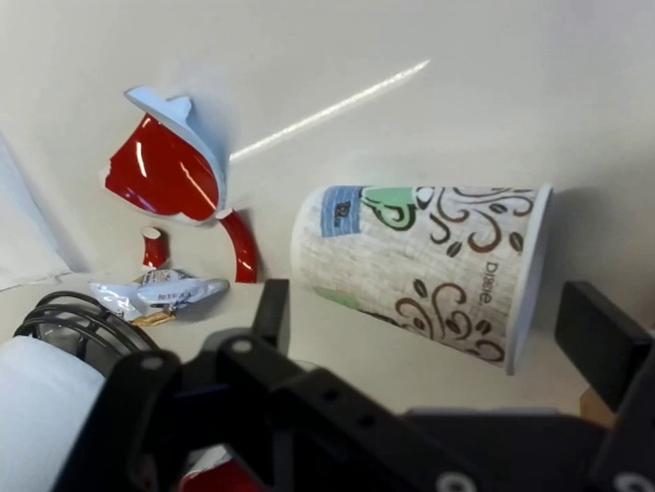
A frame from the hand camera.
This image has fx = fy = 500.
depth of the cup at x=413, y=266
Close to 21.5cm.
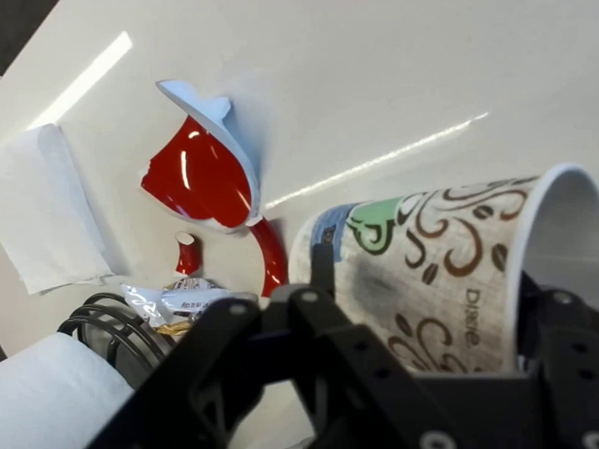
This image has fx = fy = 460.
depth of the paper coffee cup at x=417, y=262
Close to 14.6cm.
